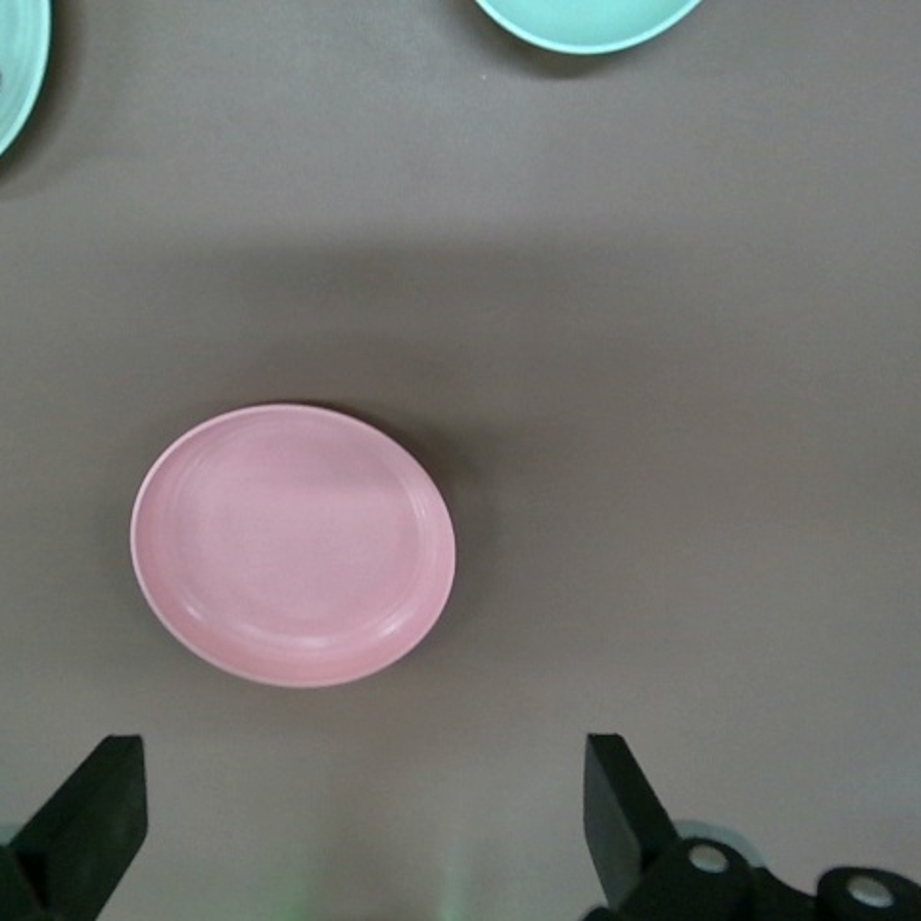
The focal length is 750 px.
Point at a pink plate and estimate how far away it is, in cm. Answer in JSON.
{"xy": [296, 542], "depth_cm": 47.9}
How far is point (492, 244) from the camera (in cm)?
40.5
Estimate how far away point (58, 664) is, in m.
0.521
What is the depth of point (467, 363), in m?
0.433
